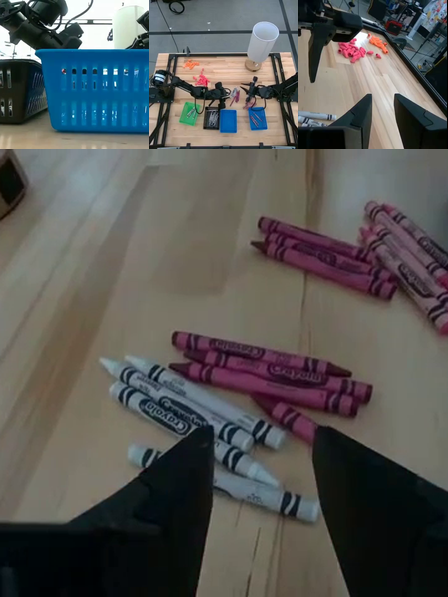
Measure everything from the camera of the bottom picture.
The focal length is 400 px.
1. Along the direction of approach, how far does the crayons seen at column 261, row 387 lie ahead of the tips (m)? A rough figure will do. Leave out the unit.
0.08
